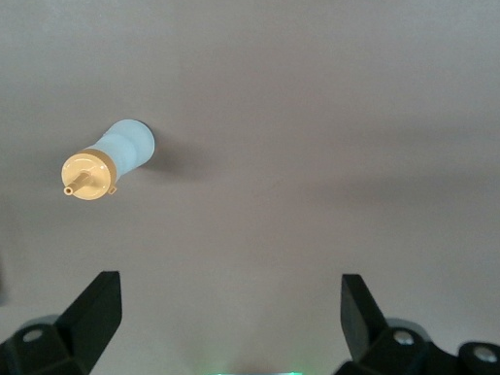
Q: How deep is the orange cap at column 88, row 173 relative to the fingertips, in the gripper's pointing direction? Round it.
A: Around 9 inches to go.
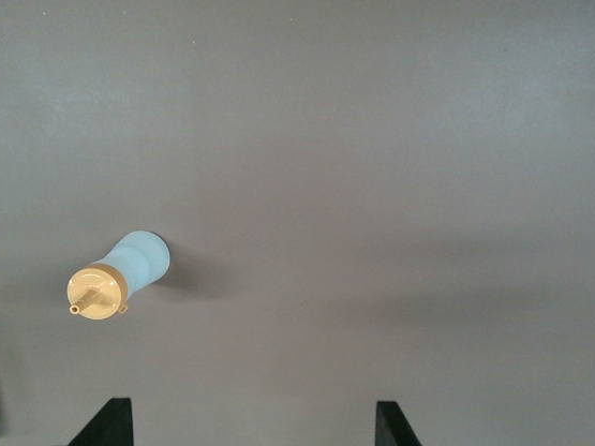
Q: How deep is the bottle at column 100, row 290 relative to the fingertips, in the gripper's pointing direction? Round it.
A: Around 9 inches to go.
